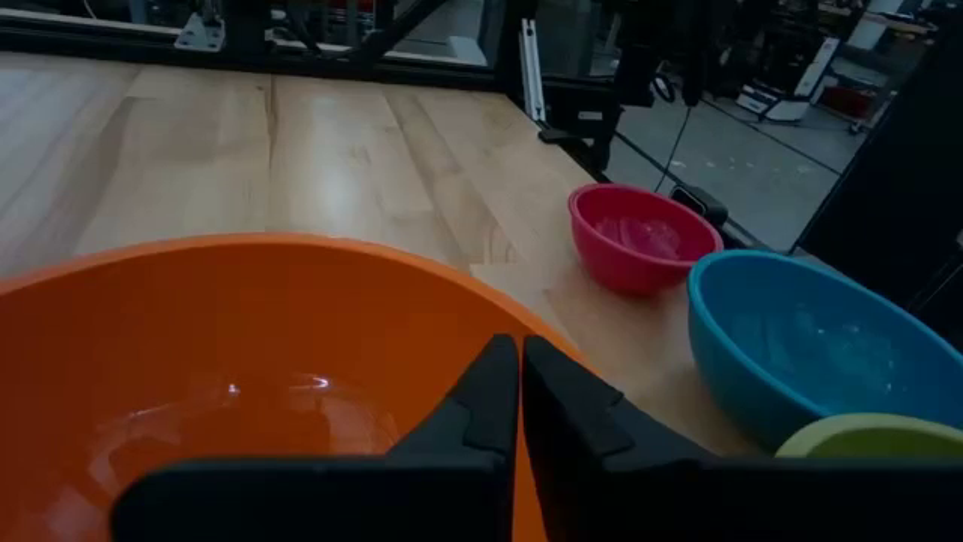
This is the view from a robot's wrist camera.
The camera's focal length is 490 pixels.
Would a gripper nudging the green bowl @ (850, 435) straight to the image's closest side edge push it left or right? Right.
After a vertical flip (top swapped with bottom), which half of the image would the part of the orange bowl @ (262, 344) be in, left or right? Left.
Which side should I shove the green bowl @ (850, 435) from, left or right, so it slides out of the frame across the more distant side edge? Right.
